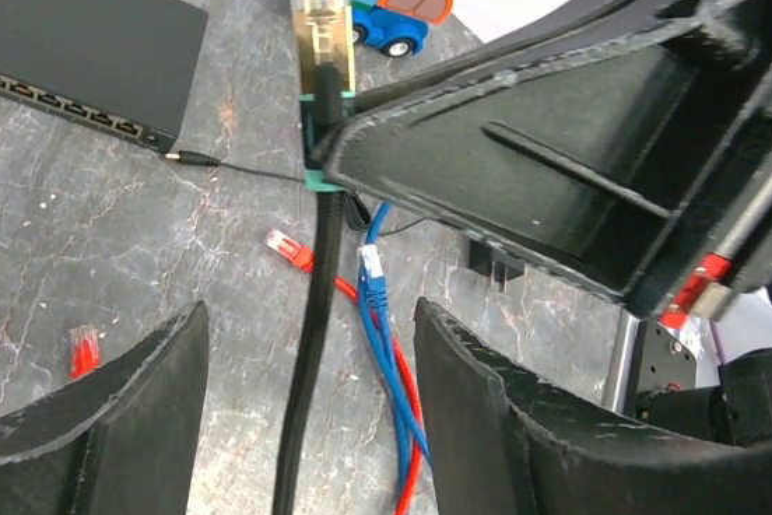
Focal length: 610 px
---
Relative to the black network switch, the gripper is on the right.
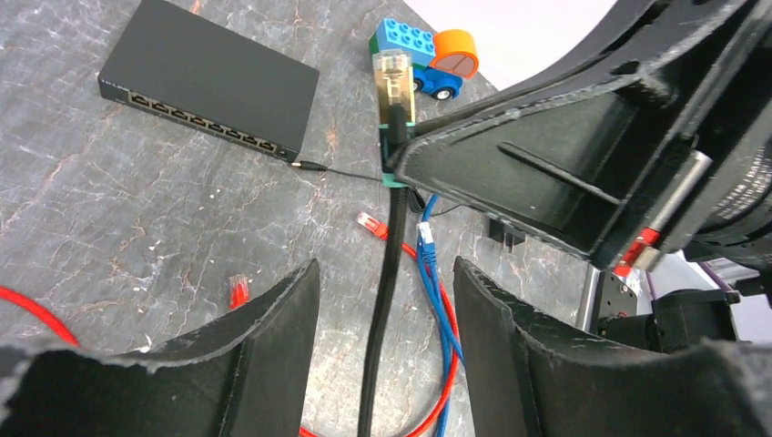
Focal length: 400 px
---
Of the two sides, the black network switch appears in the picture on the left.
